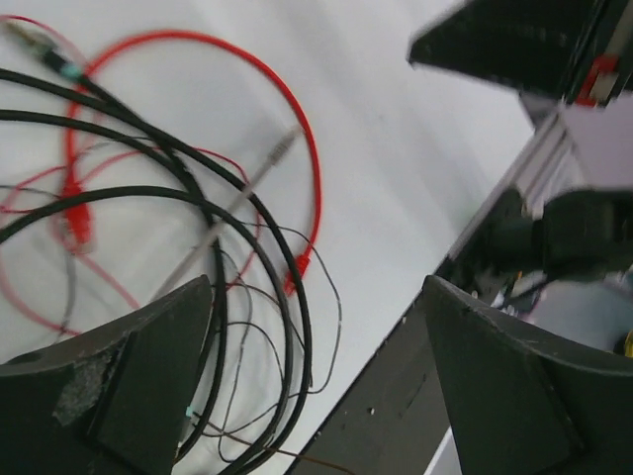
> Tell me the distance from the viewpoint to the point at (512,62).
7.1 inches
> Tell me the distance from the viewpoint to the point at (55,57).
9.6 inches
> Tell me the distance from the viewpoint to the point at (574,359).
2.8 inches
> Tell me the distance from the viewpoint to the point at (208,447).
10.6 inches
> Tell me the distance from the viewpoint to the point at (224,114).
12.1 inches
> Tell me the distance from the viewpoint to the point at (282,178).
13.0 inches
> I want to know how far the point at (430,237) is from the camera.
16.5 inches
> How far is the point at (55,57) to the point at (282,178)?
6.8 inches
